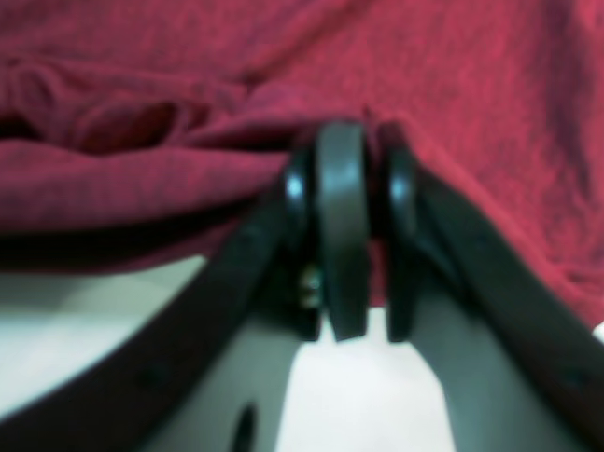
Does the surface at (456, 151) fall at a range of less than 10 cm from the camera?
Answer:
nope
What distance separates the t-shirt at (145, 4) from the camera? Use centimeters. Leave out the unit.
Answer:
17.3
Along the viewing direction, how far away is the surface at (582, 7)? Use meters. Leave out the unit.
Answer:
0.182
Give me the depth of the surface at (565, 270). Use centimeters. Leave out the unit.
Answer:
18.6
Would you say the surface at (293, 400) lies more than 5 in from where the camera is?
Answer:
yep
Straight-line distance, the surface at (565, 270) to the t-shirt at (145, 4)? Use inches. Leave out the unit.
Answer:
7.0
